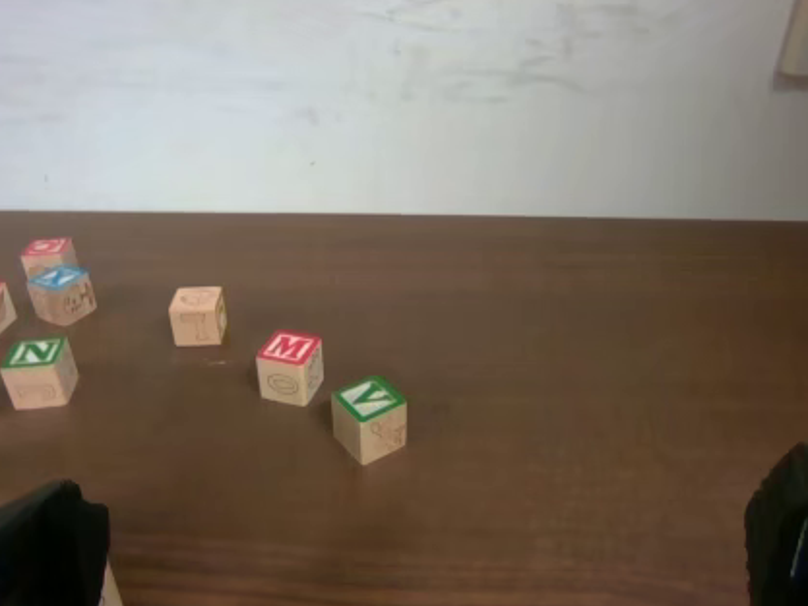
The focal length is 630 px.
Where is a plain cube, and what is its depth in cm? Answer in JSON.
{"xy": [196, 308], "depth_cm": 41.3}
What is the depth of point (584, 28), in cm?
53.5
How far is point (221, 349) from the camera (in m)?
0.425
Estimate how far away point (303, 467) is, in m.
0.331
